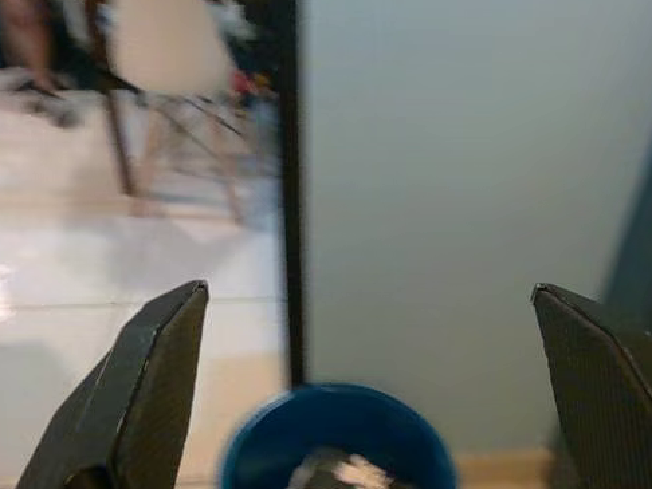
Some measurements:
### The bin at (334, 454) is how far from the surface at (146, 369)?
776 millimeters

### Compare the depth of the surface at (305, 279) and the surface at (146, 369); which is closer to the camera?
The surface at (146, 369)

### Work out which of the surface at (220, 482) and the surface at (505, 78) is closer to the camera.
The surface at (505, 78)

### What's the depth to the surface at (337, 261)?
683 millimeters

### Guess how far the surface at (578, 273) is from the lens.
719 millimeters

